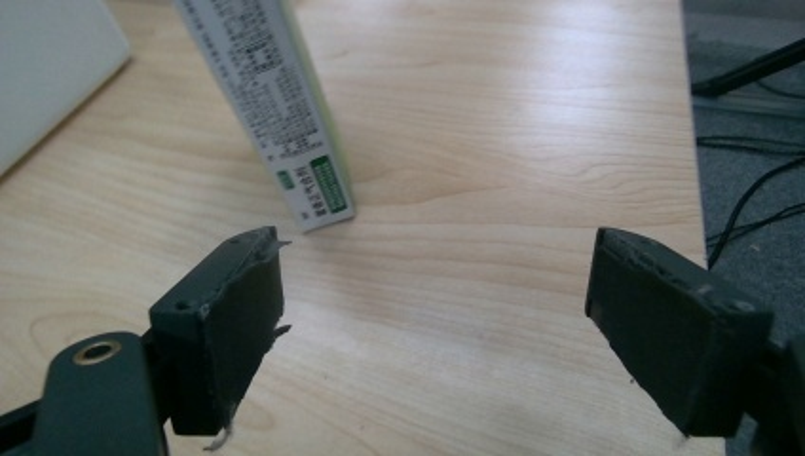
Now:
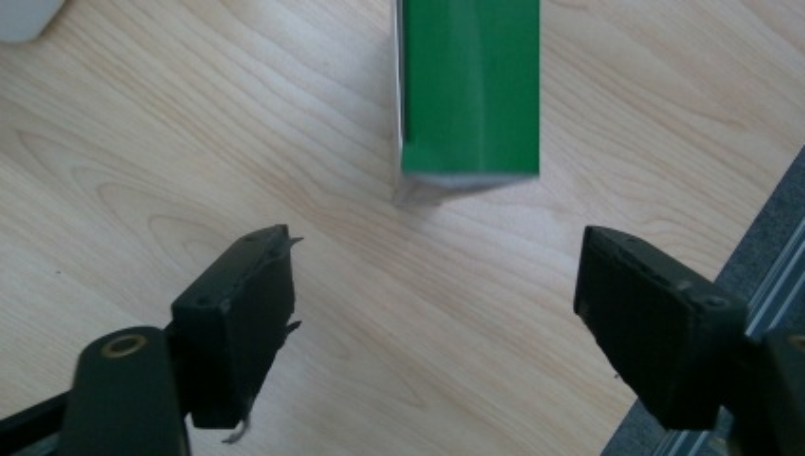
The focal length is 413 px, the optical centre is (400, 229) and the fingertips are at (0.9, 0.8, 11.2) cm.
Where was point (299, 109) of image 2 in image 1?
[202, 187]
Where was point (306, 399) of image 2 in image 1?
out of view
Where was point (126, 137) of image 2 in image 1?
[30, 255]
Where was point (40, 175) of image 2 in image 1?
out of view
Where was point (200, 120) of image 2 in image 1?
[107, 221]
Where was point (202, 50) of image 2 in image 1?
[117, 173]
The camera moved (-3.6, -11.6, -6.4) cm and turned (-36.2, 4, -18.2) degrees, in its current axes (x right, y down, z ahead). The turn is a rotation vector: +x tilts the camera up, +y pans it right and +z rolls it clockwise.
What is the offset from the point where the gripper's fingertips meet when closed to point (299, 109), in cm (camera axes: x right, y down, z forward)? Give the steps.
Same point in image 1: (202, 187)
Lens distortion: small
With the camera's turn undone = (202, 187) rotated by (36.2, -4, 18.2) degrees = (159, -261)
Parallax in y = -261 - 109 = -370 px
Pixels from centre = -261 - 229 = -490 px
Depth = (focal length * move down - pixels from centre * move ahead) / parallax = (413 * (-11.6) - (-490) * (-6.4)) / (-370) = (-4790.8 - 3136) / (-370) = -7926.8 / (-370) = 21.4 cm
Right of the camera = (x - centre x) * depth / focal length = (299 - 400) * 21.4 / 413 = -5.2 cm
Down from the camera = (y - centre y) * depth / focal length = (109 - 229) * 21.4 / 413 = -6.2 cm
Offset = (right, down, depth) - fingertips = (-5.2, -6.2, 21.4) - (0.9, 0.8, 11.2) = (-6.1, -7.0, 10.2) cm
Between the fingers? no
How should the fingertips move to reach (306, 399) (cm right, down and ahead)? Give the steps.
Same point in image 1: out of view, so can't triangulate
Depth ≈ 22.0 cm
Right of the camera = (x - centre x) * depth / focal length = (306 - 400) * 22.0 / 413 = -5.0 cm
Down from the camera = (y - centre y) * depth / focal length = (399 - 229) * 22.0 / 413 = 9.1 cm
Offset = (right, down, depth) - fingertips = (-5.0, 9.1, 22.0) - (0.9, 0.8, 11.2) = (-5.9, 8.3, 10.8) cm
Between the fingers? no
